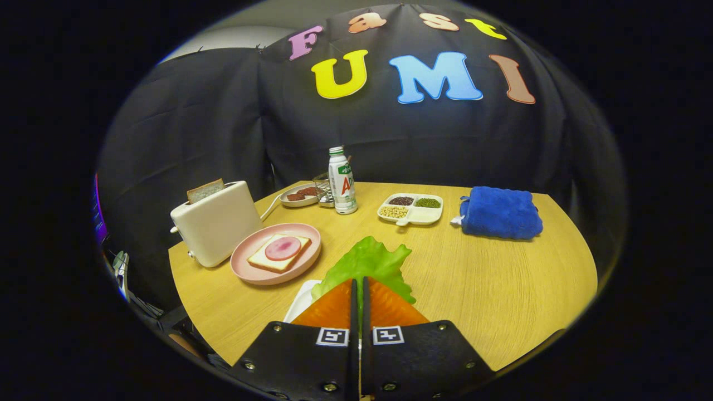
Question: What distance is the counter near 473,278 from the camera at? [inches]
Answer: 8.9in

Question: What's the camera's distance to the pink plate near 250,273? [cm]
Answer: 28.7cm

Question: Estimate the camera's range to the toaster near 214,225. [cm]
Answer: 30.8cm

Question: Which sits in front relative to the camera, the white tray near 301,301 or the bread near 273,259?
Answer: the white tray

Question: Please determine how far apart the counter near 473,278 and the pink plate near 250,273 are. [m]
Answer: 0.397m

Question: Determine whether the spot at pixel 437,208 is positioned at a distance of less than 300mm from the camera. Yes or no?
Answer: no

